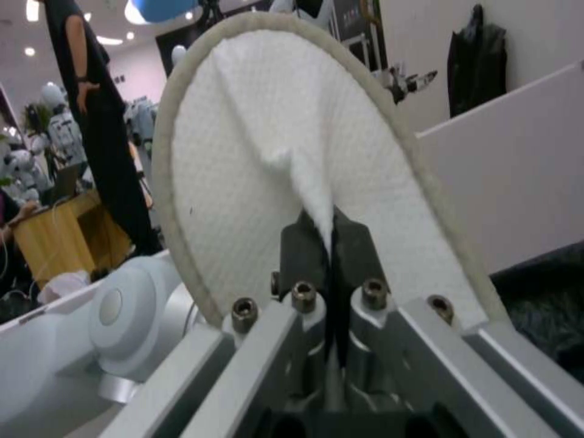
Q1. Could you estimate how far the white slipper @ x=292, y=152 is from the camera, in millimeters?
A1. approximately 124 millimeters

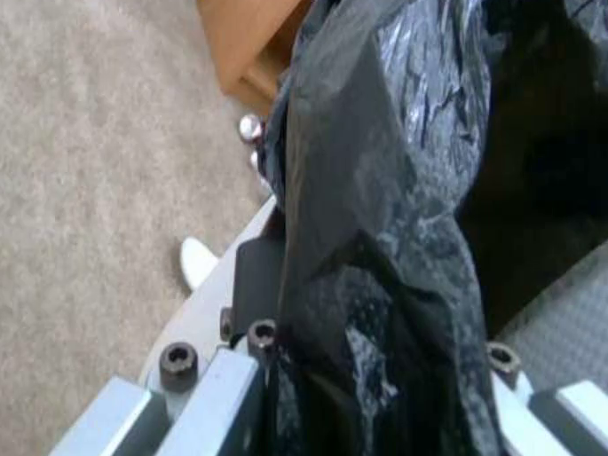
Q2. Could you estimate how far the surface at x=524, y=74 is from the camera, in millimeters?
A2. approximately 170 millimeters

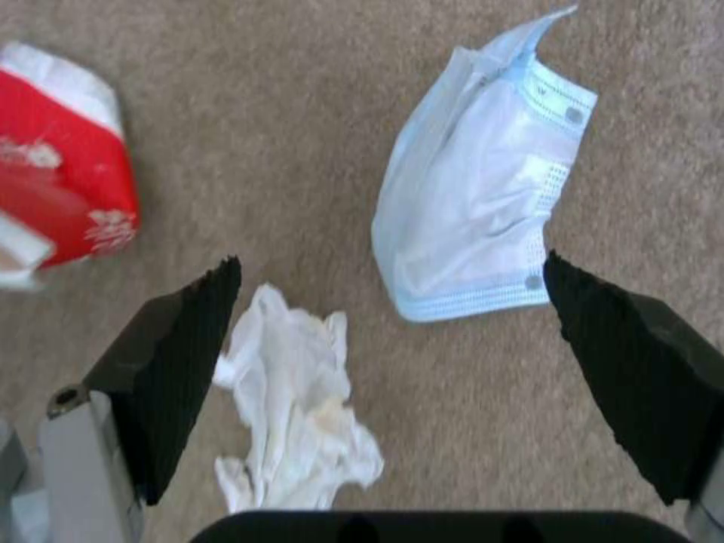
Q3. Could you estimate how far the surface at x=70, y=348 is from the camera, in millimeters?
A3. approximately 210 millimeters

